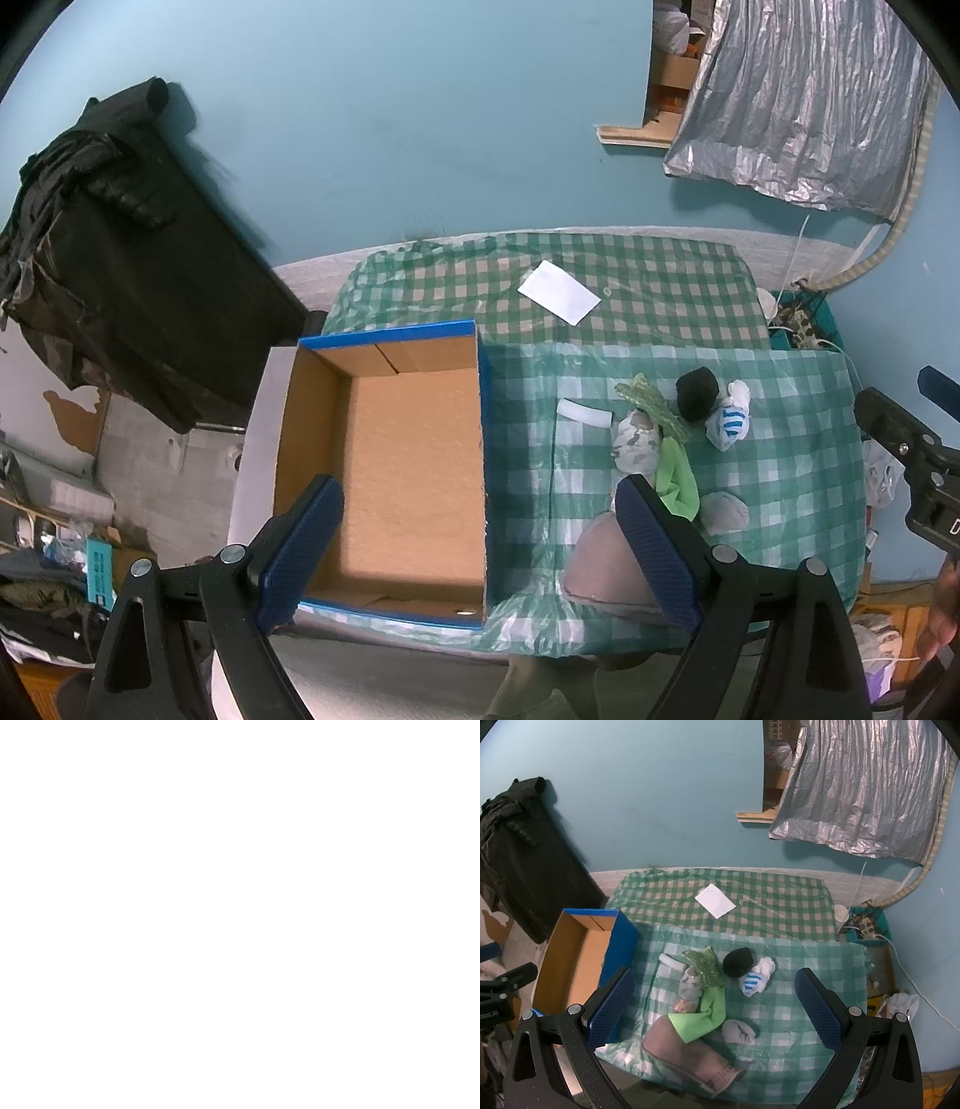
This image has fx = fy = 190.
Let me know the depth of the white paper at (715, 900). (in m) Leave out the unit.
0.93
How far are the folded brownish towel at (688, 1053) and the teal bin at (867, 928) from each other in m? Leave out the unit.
1.34
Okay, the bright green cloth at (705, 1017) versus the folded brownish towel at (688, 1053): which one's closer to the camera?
folded brownish towel
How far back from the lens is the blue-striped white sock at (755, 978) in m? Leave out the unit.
0.36
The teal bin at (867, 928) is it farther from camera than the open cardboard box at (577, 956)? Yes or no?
Yes.
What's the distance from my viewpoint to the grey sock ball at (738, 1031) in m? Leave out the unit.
0.31
